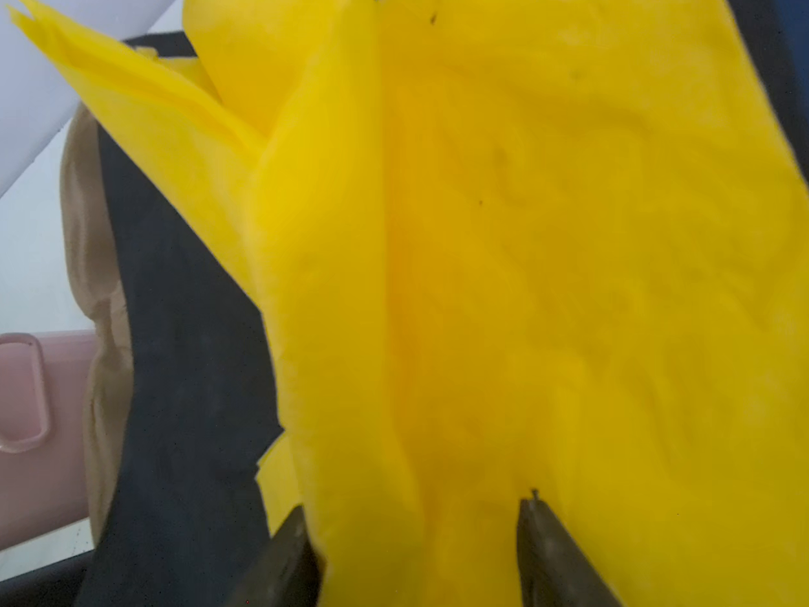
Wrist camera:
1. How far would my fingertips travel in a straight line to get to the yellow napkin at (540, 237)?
6.7 cm.
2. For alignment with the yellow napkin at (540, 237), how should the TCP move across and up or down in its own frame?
Right: 3.1 cm / up: 4.9 cm.
